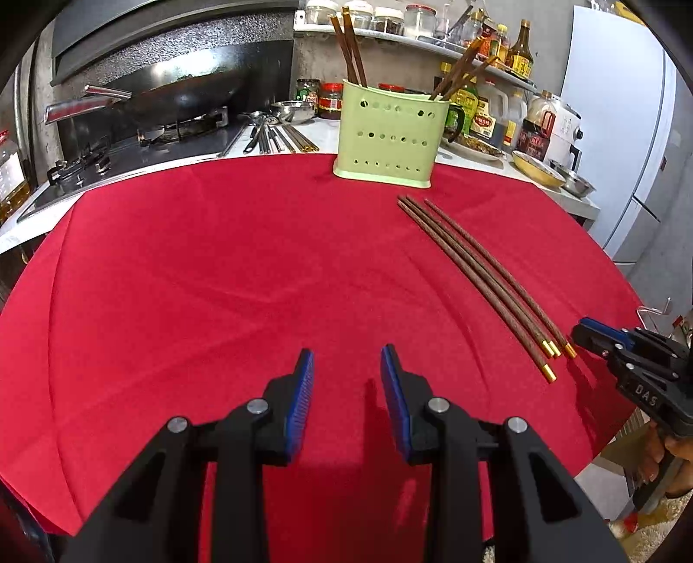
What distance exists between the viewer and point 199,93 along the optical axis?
0.356 metres

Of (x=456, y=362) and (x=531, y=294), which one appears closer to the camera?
(x=456, y=362)

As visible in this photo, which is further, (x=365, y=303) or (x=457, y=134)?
(x=457, y=134)

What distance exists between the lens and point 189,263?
20.2 cm

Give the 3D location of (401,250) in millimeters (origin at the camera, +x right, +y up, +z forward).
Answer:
(51, 38, 240)

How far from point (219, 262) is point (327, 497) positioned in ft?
0.620

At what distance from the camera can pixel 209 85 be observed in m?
0.355

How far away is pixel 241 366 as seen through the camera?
14.8 centimetres

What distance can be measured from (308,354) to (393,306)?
9.5 centimetres

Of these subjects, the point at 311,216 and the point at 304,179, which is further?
the point at 304,179

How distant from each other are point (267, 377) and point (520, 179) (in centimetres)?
68.1

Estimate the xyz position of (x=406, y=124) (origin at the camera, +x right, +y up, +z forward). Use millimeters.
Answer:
(76, 209, 281)

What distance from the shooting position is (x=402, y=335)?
176mm

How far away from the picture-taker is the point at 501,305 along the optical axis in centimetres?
19.8

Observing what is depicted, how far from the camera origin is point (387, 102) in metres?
0.259

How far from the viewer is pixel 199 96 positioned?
1.193 feet

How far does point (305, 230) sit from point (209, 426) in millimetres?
202
